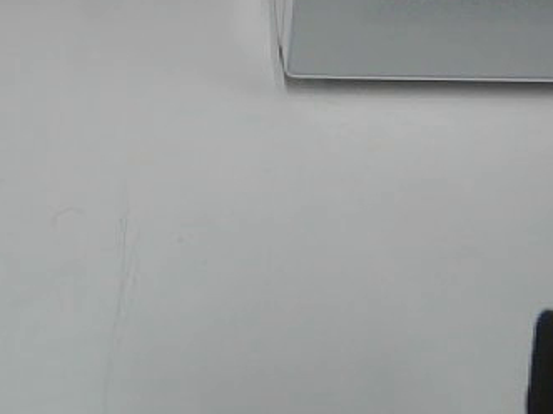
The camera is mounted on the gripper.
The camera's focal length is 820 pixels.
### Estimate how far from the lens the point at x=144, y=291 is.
43.0 cm, roughly.

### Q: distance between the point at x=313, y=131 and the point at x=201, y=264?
Looks like 12.5 cm.

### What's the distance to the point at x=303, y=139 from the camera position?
Approximately 51.1 cm.

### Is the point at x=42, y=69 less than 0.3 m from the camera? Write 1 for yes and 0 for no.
0

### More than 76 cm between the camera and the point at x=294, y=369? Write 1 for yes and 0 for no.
0

